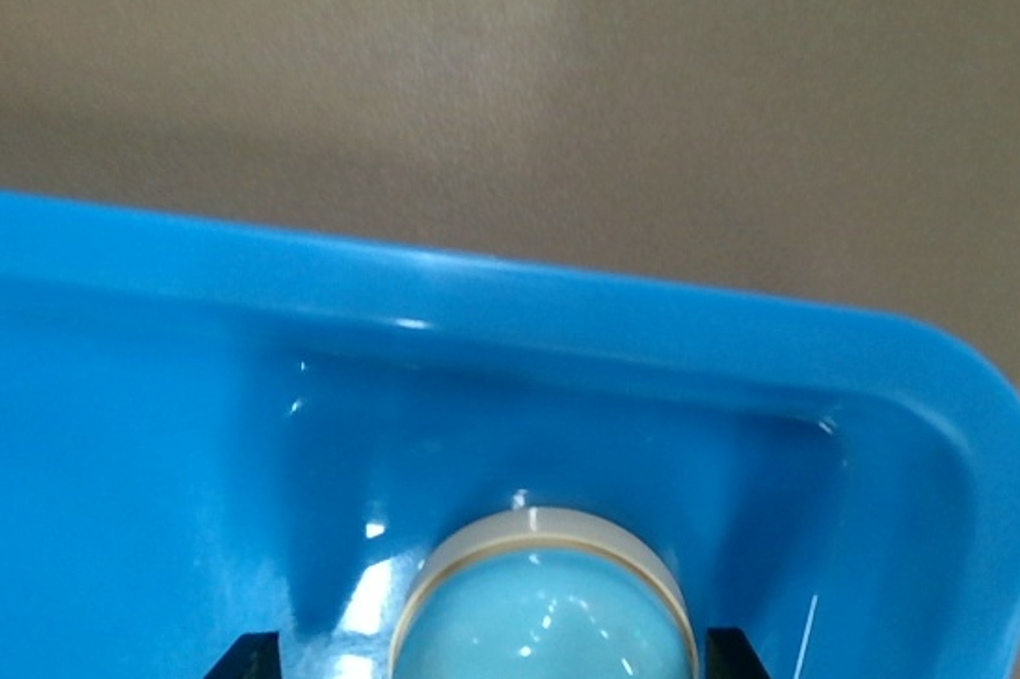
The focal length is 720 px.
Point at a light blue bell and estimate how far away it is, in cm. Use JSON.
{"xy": [546, 648], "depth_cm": 12.0}
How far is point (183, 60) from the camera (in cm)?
14.1
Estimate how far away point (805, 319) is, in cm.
11.7
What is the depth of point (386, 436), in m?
0.153
